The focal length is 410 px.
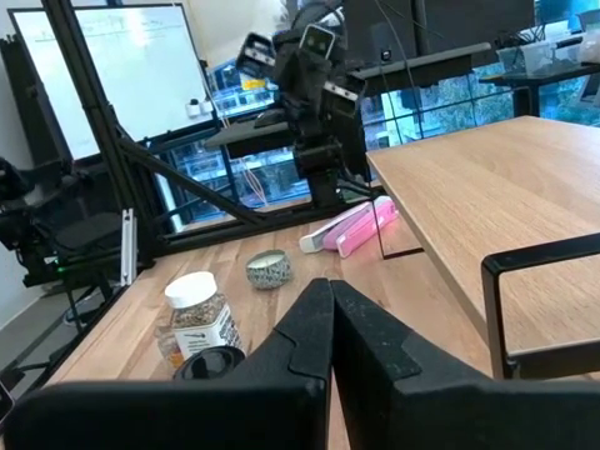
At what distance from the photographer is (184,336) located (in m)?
0.35

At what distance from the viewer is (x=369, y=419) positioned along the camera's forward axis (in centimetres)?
7.0

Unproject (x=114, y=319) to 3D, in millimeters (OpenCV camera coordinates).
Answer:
(-270, 137, 579)

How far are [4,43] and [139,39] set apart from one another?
31.32 inches

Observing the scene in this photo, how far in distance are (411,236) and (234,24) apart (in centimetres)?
296.6

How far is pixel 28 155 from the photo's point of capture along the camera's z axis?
2.55 m

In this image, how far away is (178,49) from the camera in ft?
9.65

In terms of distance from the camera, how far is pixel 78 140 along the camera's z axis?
2.34 m

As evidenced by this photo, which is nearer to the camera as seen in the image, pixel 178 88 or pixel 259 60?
pixel 259 60

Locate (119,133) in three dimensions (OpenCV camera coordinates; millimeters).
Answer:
(-330, -168, 730)

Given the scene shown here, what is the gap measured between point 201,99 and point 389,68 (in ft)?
7.67

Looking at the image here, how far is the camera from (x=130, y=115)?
2760 mm

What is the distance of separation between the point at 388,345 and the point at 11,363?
8.920ft

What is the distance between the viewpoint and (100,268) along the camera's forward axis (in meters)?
0.82

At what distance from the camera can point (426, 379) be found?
57mm

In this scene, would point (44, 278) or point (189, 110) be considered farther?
point (189, 110)

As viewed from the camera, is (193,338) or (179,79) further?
(179,79)
